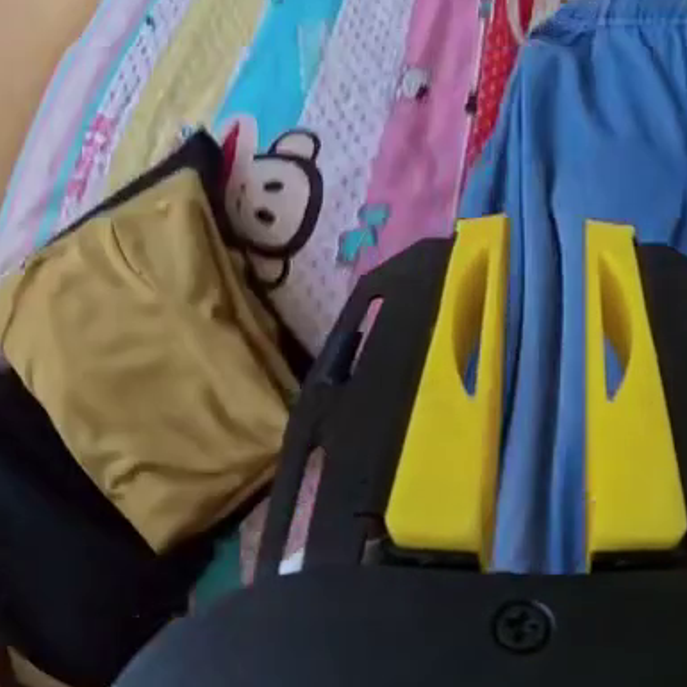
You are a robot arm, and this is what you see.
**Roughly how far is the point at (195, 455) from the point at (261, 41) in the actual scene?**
49.3 cm

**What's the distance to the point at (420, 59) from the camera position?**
58.0 cm

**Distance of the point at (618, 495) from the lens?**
6.3 cm

